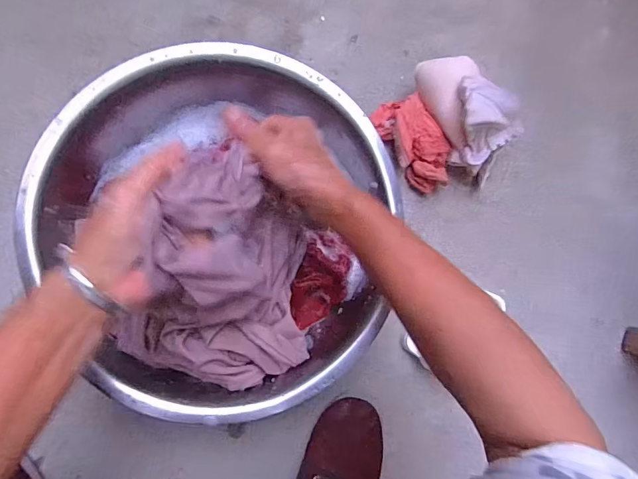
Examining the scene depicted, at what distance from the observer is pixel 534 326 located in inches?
20.88

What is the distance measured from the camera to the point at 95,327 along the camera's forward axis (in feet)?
0.819

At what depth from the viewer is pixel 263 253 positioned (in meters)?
0.384

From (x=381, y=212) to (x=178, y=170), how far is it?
0.486 feet

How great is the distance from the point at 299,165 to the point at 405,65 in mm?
326

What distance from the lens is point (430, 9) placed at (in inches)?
21.50

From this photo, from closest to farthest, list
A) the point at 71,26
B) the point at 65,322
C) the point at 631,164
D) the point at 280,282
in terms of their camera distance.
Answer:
the point at 65,322
the point at 280,282
the point at 71,26
the point at 631,164

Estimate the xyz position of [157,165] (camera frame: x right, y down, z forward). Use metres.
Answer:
(-0.107, -0.049, 0.253)

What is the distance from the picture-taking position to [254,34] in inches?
19.90

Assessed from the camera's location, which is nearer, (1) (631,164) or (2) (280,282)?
(2) (280,282)

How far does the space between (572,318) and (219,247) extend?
50.2cm

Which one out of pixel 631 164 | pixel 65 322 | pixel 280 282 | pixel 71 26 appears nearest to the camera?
pixel 65 322

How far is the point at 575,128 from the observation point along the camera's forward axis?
1.819ft

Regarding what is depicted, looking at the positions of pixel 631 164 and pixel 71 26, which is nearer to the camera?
pixel 71 26

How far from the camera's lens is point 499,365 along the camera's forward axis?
0.816 ft

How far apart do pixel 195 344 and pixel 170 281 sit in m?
0.106

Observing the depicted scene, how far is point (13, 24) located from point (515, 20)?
2.227 ft

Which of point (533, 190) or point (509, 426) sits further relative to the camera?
point (533, 190)

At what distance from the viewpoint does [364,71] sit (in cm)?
52.5

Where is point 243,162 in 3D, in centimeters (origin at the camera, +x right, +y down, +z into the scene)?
(-6.0, -6.1, 30.4)

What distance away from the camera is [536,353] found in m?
0.258

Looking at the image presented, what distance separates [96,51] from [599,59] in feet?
2.339

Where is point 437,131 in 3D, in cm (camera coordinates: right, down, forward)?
(14.7, -13.5, 47.5)
